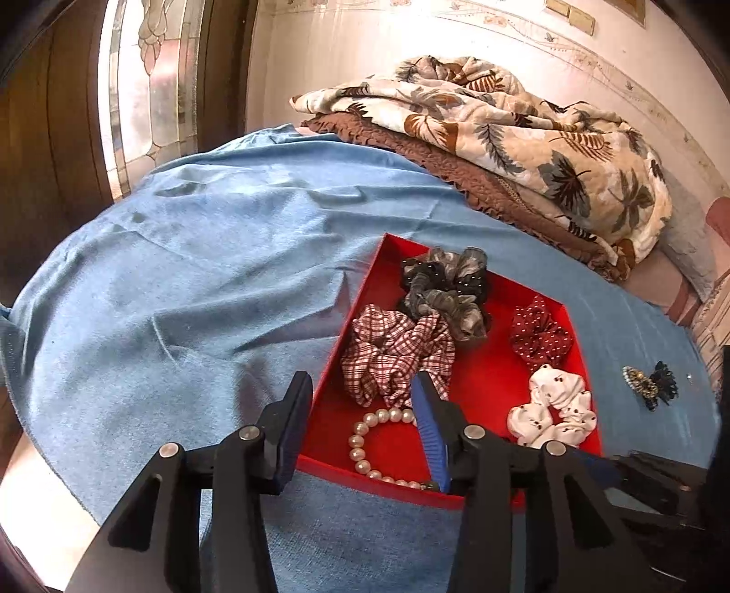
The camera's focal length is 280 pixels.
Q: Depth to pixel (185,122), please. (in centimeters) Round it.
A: 64 cm.
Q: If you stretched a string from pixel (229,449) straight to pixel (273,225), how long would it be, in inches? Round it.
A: 12 in.
